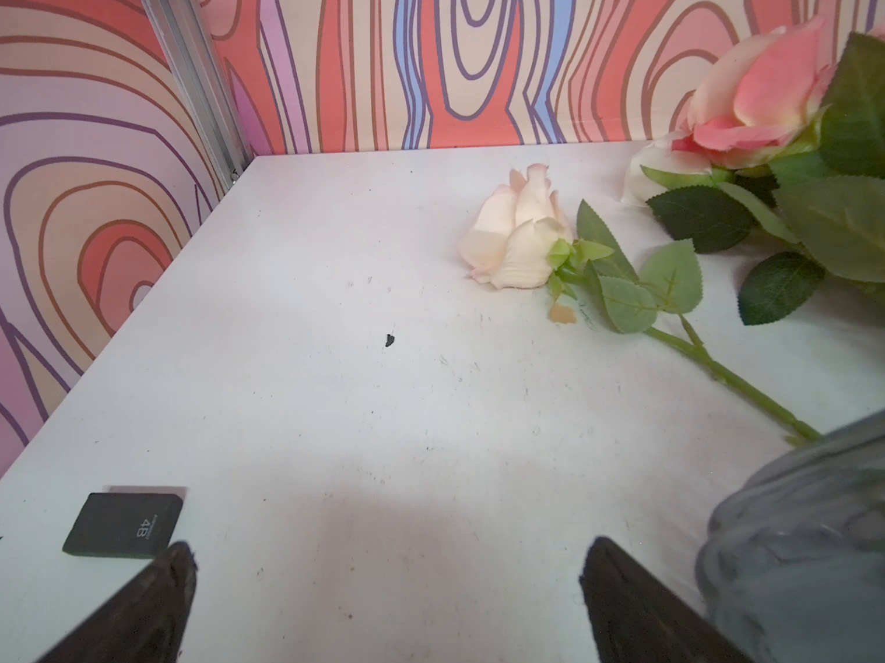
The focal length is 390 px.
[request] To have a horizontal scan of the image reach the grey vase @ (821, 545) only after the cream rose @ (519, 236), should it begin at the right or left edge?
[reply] left
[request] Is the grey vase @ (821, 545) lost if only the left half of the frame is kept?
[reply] yes
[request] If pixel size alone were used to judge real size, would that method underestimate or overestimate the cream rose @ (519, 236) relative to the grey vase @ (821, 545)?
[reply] underestimate
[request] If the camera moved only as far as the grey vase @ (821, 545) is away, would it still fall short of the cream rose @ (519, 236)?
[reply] yes
